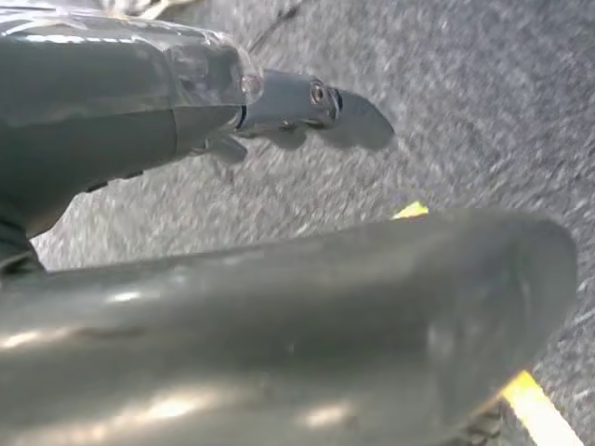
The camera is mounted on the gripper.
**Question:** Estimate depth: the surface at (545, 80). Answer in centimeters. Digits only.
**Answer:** 52.5

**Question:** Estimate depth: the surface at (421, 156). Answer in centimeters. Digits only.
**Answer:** 58.6

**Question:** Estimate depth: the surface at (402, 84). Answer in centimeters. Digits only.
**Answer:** 60.8

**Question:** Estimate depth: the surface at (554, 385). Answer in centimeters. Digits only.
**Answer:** 49.4

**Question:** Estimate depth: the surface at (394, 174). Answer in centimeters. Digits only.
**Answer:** 60.0

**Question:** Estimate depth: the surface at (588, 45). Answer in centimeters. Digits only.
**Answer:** 50.9

